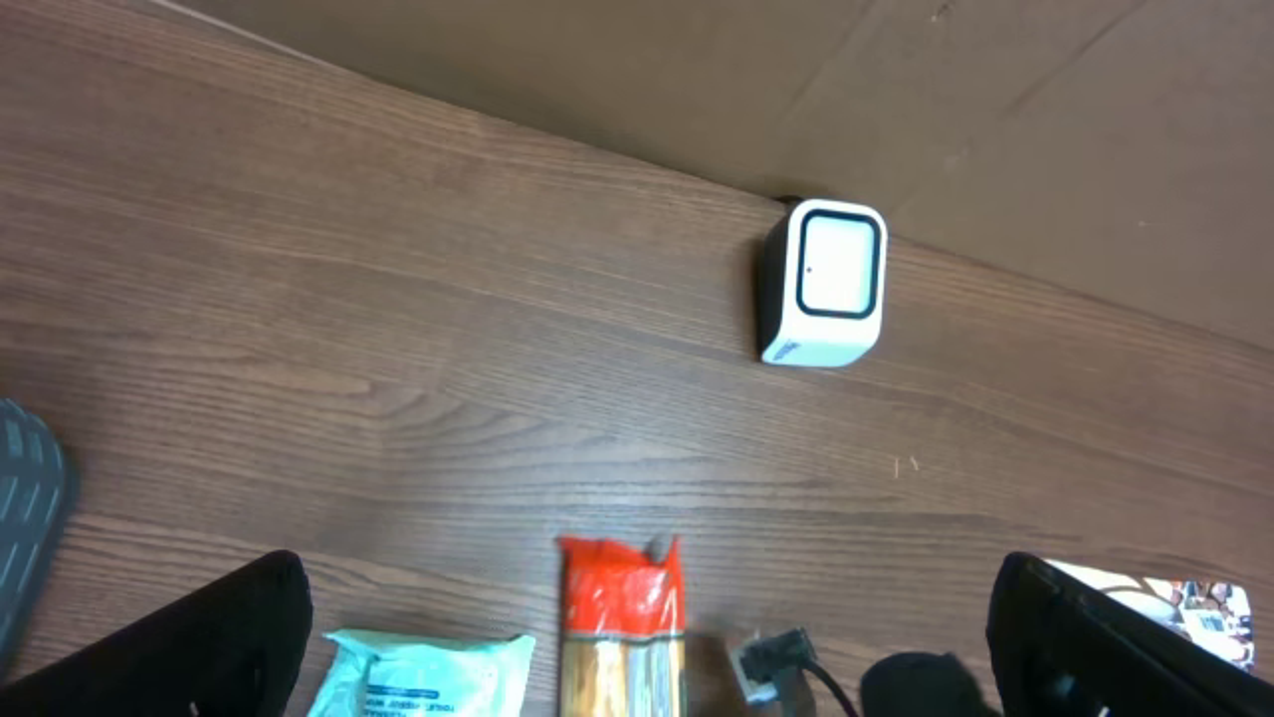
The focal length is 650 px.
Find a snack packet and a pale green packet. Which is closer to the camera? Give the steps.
Snack packet: pixel (626, 596), depth ~ 47.4 cm
Pale green packet: pixel (401, 676), depth ~ 40.3 cm
Compare the depths: 40.3 < 47.4
Closer to the camera: pale green packet
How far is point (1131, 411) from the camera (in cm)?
66.1
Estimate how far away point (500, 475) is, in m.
0.480
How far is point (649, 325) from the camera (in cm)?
54.8
